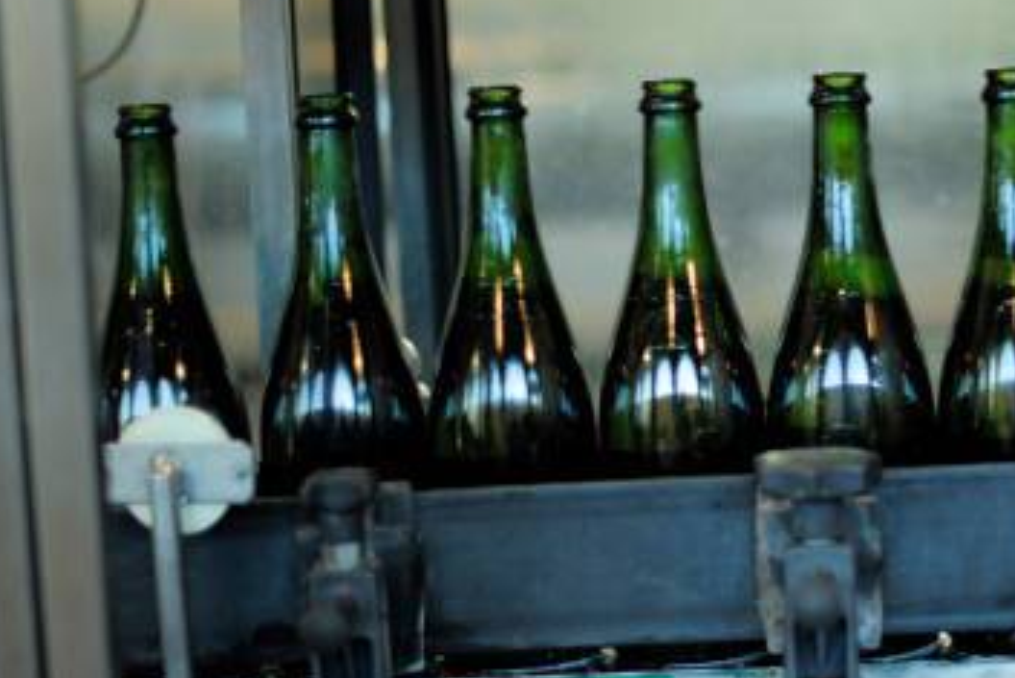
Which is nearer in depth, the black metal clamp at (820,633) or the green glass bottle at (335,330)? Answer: the black metal clamp
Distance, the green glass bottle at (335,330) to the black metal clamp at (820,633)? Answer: 0.44m
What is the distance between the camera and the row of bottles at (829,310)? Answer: 1.84m
